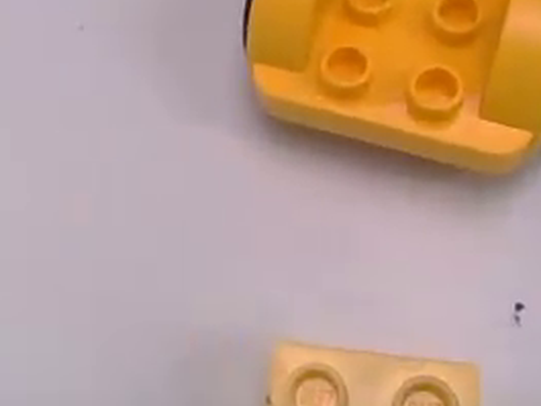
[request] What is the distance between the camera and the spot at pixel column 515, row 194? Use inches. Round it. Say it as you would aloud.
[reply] six inches
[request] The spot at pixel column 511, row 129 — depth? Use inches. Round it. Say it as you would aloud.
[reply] five inches
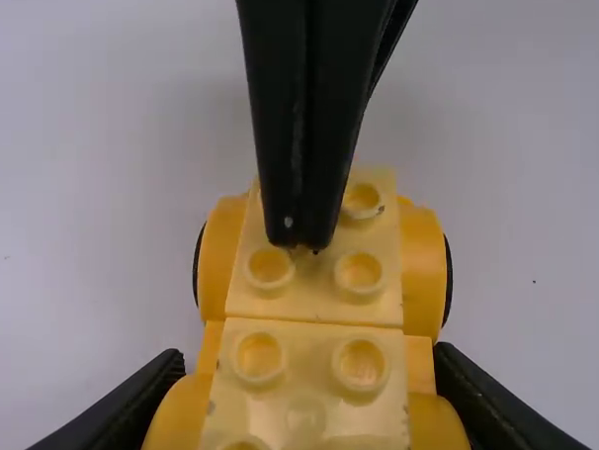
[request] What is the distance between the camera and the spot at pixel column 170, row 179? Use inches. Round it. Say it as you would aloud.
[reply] five inches
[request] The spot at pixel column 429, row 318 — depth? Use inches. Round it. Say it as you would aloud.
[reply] three inches
